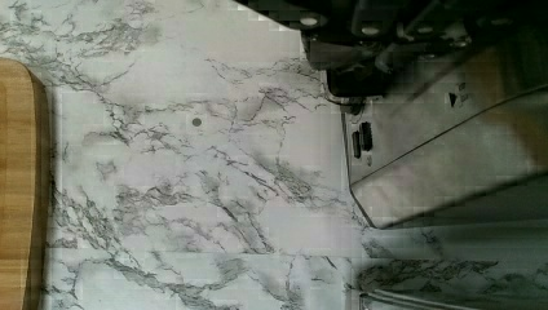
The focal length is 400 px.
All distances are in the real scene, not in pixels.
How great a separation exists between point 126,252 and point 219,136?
9.4 cm

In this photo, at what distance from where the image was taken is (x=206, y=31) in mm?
291

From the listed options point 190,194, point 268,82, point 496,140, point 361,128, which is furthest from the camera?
point 268,82

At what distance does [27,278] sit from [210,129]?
0.135 metres

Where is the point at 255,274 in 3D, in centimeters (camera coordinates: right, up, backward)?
(-1.6, -7.8, -25.2)

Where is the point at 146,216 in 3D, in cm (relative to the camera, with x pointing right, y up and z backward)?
(-8.4, -4.2, -25.3)

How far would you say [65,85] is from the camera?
0.268 m

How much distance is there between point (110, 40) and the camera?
0.281 metres

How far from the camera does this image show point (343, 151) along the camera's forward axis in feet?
0.919

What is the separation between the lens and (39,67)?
0.885 feet

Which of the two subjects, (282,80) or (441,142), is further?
(282,80)

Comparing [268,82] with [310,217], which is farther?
[268,82]

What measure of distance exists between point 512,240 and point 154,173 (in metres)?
0.248

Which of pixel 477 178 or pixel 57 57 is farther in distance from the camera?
pixel 57 57

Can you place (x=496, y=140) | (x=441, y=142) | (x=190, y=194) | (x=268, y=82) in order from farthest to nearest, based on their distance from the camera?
(x=268, y=82) > (x=190, y=194) > (x=441, y=142) > (x=496, y=140)

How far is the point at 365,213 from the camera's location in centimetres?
24.2

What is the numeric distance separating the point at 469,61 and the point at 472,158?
3.4 cm

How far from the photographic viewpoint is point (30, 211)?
0.228 m

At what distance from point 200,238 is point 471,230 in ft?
0.600

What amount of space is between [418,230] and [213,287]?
140 millimetres

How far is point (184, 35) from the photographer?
288mm

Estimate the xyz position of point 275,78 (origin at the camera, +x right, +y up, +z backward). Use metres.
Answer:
(-0.003, 0.053, -0.288)

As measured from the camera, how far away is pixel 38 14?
28.0 cm
